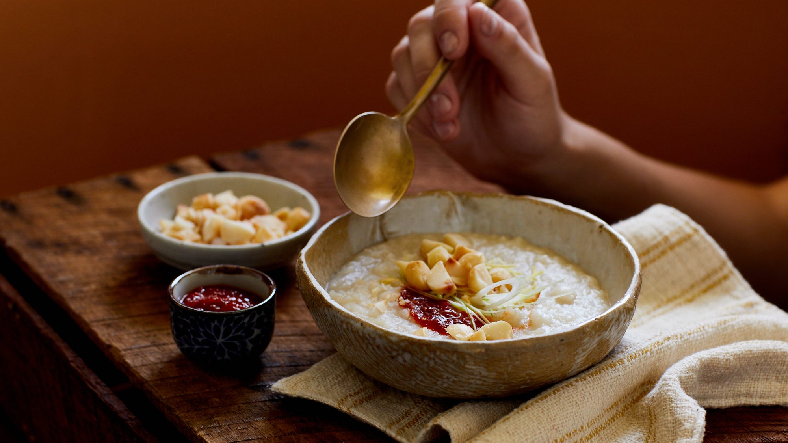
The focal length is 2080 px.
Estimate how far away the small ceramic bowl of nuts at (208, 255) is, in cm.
123.1
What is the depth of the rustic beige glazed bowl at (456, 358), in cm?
107.8
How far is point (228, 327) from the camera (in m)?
1.12
